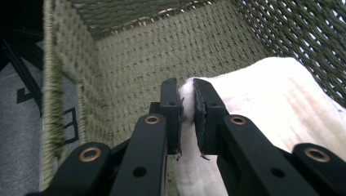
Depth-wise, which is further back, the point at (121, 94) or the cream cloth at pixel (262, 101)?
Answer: The point at (121, 94) lies farther out.
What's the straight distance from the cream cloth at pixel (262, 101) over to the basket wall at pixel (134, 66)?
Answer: approx 19.4 centimetres
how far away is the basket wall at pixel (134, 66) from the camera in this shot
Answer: I'd say 27.2 centimetres.
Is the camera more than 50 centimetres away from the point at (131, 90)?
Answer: No
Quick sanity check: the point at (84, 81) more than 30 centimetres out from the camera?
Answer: No
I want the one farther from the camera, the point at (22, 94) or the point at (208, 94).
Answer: Farther: the point at (22, 94)
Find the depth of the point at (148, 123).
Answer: It's 7.4 centimetres away.
